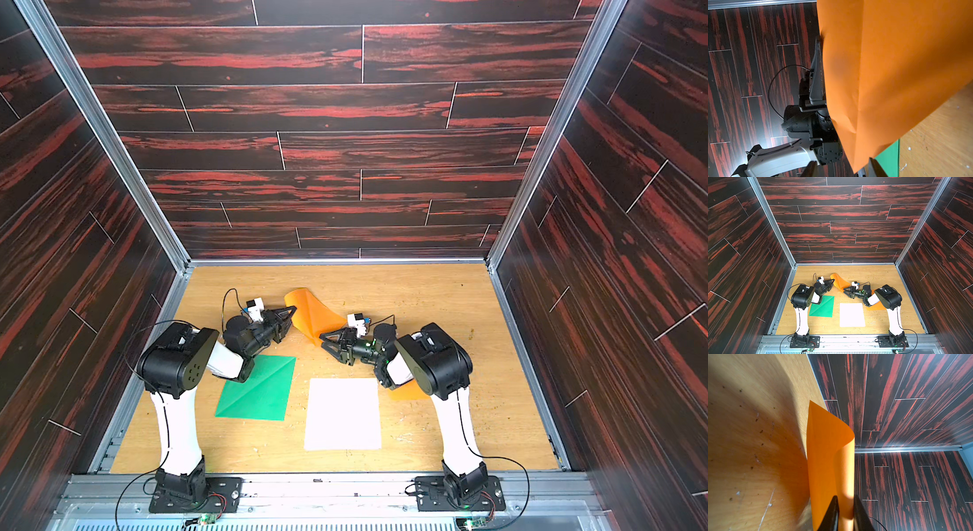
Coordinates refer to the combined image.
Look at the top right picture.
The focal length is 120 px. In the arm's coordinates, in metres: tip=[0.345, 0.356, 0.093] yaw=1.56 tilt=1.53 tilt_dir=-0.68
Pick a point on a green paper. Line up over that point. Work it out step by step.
Green paper: pixel (890, 163)
Going straight down, the gripper lands at: (951, 159)
Gap right in the image ≈ 0.037 m, ignoring height (the point only appears left of the landing spot because of the viewpoint)
Gap up in the image ≈ -0.135 m
Image right, in the arm's axes = (cos(yaw), sin(yaw)) = (cos(1.56), sin(1.56)) = (0.011, 1.000)
Image up, in the arm's axes = (-sin(yaw), cos(yaw)) = (-1.000, 0.011)
Move = gap right × image right + gap up × image up = 0.037 × (0.011, 1.000) + (-0.135) × (-1.000, 0.011) = (0.135, 0.036) m
Target = tip + move = (0.345, 0.356) + (0.135, 0.036) = (0.480, 0.392) m
Length of the move = √(0.135² + 0.036²) = 0.140 m
Lined up before moving (within 0.02 m)? 0.140 ≥ 0.02, so no
